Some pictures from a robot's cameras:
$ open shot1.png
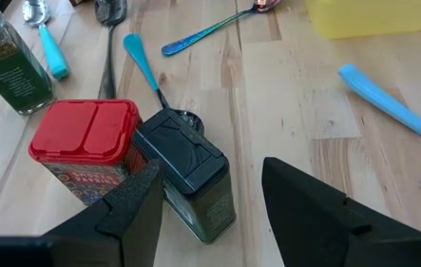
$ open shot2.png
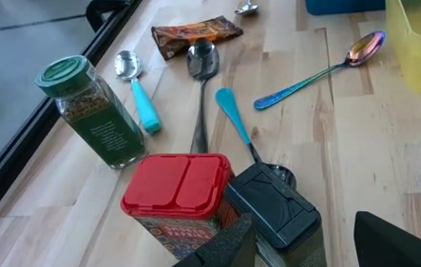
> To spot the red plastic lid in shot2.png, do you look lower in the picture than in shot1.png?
Yes.
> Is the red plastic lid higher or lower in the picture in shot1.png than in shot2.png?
Higher.
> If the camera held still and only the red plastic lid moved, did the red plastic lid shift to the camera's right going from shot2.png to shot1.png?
No.
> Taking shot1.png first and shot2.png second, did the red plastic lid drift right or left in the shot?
Right.
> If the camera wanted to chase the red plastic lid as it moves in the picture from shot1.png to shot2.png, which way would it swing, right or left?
Right.
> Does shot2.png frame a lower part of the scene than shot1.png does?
No.
